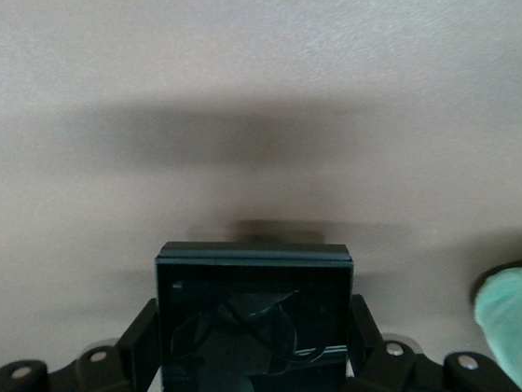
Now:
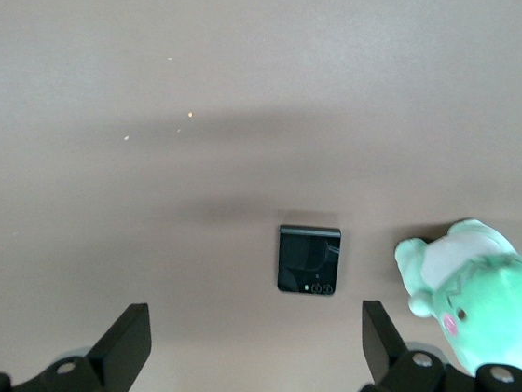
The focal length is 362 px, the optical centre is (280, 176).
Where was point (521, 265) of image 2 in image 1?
out of view
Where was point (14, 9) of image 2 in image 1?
out of view
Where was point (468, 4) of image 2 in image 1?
out of view
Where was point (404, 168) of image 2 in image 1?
[496, 68]
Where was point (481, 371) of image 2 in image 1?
on the gripper
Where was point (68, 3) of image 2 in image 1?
out of view
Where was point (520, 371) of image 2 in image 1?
on the gripper
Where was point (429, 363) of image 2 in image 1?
on the gripper
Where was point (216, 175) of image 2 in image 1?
out of view
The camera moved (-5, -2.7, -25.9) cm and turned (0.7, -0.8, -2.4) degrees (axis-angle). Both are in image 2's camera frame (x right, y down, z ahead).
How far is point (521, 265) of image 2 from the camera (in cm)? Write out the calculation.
Same point in image 1: out of view, so can't triangulate
Estimated depth ≈ 26.5 cm
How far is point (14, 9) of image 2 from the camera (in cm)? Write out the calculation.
Same point in image 1: out of view, so can't triangulate
Estimated depth ≈ 38.8 cm
